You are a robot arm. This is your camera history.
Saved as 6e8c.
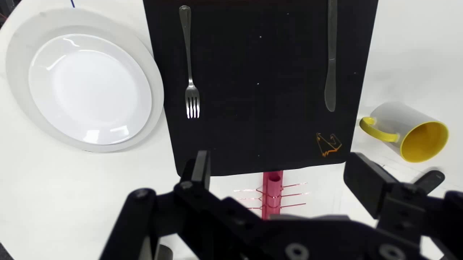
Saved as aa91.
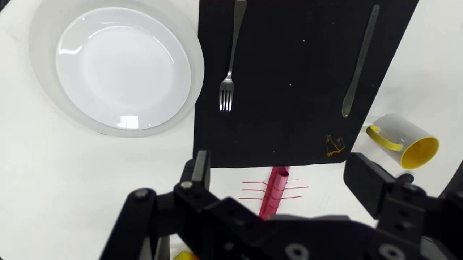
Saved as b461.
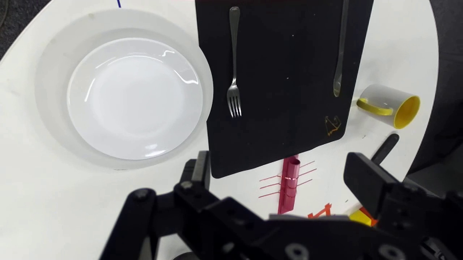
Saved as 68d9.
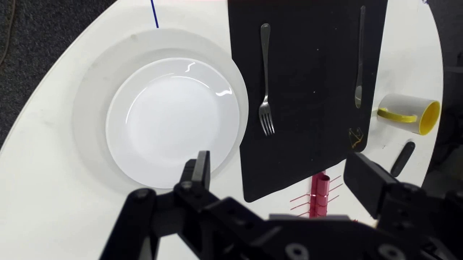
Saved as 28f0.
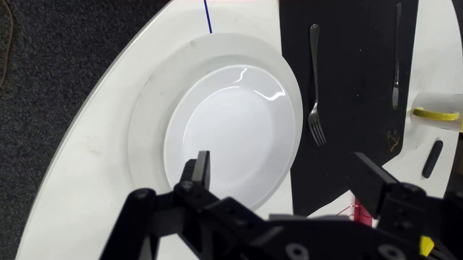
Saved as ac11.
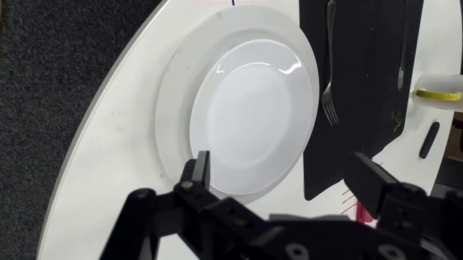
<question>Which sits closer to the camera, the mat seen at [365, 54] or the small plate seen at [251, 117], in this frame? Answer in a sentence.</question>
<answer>Comparing how far the mat seen at [365, 54] and the small plate seen at [251, 117] are from the camera, the nearer is the small plate.</answer>
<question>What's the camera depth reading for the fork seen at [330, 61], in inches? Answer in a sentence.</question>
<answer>Relative to the camera, the fork seen at [330, 61] sits at a depth of 14.8 inches.</answer>
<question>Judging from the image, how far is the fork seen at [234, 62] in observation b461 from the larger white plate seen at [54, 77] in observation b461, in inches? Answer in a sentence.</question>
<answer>Taking depth into account, the fork seen at [234, 62] in observation b461 and the larger white plate seen at [54, 77] in observation b461 are 10.2 inches apart.</answer>
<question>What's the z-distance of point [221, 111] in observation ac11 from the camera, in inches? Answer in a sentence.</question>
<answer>Measured from the camera, point [221, 111] in observation ac11 is 11.1 inches away.</answer>
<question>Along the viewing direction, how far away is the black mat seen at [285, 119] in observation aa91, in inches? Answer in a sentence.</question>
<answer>The range from the camera to the black mat seen at [285, 119] in observation aa91 is 19.7 inches.</answer>
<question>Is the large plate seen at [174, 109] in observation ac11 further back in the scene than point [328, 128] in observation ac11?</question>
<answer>no</answer>
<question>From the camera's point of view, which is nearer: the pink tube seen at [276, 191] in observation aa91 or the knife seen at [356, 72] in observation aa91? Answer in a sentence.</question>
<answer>Of the knife seen at [356, 72] in observation aa91 and the pink tube seen at [276, 191] in observation aa91, the one nearer the lens is the knife.</answer>
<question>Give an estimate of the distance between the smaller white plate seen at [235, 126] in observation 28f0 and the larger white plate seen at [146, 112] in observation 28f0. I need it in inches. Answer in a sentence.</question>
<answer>The direct distance between the smaller white plate seen at [235, 126] in observation 28f0 and the larger white plate seen at [146, 112] in observation 28f0 works out to 4.5 inches.</answer>
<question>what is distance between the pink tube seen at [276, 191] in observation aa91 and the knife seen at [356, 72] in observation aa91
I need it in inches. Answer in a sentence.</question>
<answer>The Euclidean distance from the pink tube seen at [276, 191] in observation aa91 to the knife seen at [356, 72] in observation aa91 measures 12.0 inches.</answer>
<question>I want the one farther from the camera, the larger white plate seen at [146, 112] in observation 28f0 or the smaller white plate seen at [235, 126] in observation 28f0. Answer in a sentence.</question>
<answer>Measured from the camera, the farther of the larger white plate seen at [146, 112] in observation 28f0 and the smaller white plate seen at [235, 126] in observation 28f0 is the smaller white plate.</answer>
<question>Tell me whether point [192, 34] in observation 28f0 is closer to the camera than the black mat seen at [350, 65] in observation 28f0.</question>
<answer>yes</answer>
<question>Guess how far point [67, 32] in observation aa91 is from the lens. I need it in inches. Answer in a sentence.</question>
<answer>The depth of point [67, 32] in observation aa91 is 13.3 inches.</answer>
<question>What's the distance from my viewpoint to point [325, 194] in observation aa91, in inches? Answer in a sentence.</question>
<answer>Along the camera's viewing axis, point [325, 194] in observation aa91 is 25.9 inches out.</answer>
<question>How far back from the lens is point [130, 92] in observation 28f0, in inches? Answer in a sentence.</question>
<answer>The z-distance from the camera to point [130, 92] in observation 28f0 is 9.7 inches.</answer>
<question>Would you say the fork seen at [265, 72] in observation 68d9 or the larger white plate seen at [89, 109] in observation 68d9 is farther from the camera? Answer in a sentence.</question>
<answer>Ranking the fork seen at [265, 72] in observation 68d9 and the larger white plate seen at [89, 109] in observation 68d9 by depth, the farther comes out as the fork.</answer>
